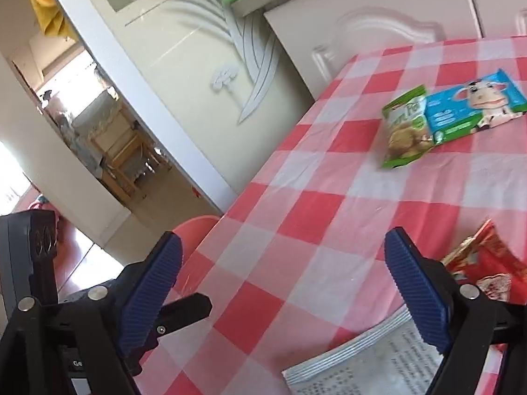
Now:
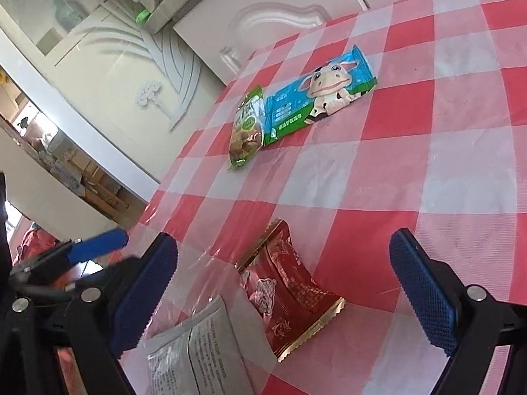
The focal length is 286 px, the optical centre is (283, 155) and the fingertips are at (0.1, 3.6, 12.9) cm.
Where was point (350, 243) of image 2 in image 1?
out of view
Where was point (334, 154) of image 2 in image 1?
[508, 163]
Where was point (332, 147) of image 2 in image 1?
[504, 157]
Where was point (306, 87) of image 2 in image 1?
[463, 98]
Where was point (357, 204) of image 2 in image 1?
out of view
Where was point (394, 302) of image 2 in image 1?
out of view
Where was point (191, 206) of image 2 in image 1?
[325, 204]
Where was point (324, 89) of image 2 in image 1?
[488, 103]
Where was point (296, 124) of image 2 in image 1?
[463, 132]
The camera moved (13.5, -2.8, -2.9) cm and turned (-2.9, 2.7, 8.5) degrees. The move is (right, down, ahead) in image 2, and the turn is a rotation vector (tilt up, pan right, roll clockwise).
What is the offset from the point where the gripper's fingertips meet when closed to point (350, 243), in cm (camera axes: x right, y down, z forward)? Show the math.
Same point in image 1: out of view, so can't triangulate
Estimated depth ≈ 15.9 cm
Right of the camera ≈ 3.9 cm
Down from the camera ≈ 5.2 cm
Offset = (right, down, depth) - fingertips = (3.9, 5.2, 15.9) - (0.1, 3.6, 12.9) = (3.8, 1.6, 3.0) cm
If I closed now, would that point be between the fingertips? no
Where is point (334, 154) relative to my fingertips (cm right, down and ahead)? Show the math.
Same point in image 1: (508, 163)
Lens distortion: too large to triangulate
Estimated depth ≈ 21.6 cm
Right of the camera = (x - centre x) * depth / focal length = (334 - 283) * 21.6 / 286 = 3.9 cm
Down from the camera = (y - centre y) * depth / focal length = (154 - 155) * 21.6 / 286 = -0.1 cm
Offset = (right, down, depth) - fingertips = (3.9, -0.1, 21.6) - (0.1, 3.6, 12.9) = (3.8, -3.7, 8.7) cm
If I closed now, would that point be between the fingertips? no
